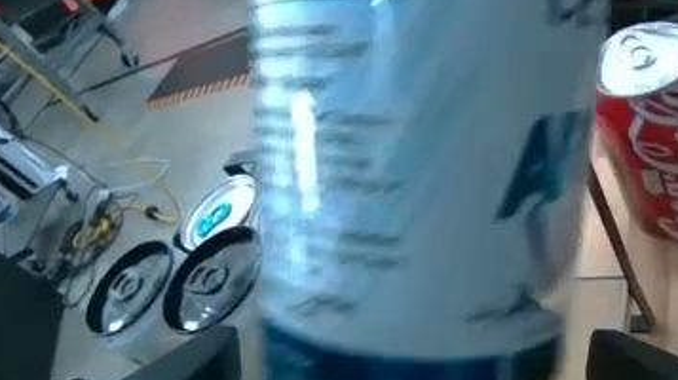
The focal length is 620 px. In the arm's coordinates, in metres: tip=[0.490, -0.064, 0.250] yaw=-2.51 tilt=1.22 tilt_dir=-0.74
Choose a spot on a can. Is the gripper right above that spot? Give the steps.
Can: at (409, 185)
Where the gripper would land: (415, 354)
Offset right in the picture ≈ 0.014 m
Offset up in the picture ≈ 0.002 m
Picture right, in the arm's axes = (cos(yaw), sin(yaw)) = (cos(-2.51), sin(-2.51)) = (-0.807, -0.590)
Picture up, in the arm's axes = (-sin(yaw), cos(yaw)) = (0.590, -0.807)
Move = offset right × picture right + offset up × picture up = 0.014 × (-0.807, -0.590) + 0.002 × (0.590, -0.807) = (-0.010, -0.010) m
Goal = tip + move = (0.490, -0.064) + (-0.010, -0.010) = (0.480, -0.074) m
Distance to move = √((-0.010)² + (-0.010)²) = 0.014 m
Lined up (within 0.02 m)? 0.014 < 0.02, so yes
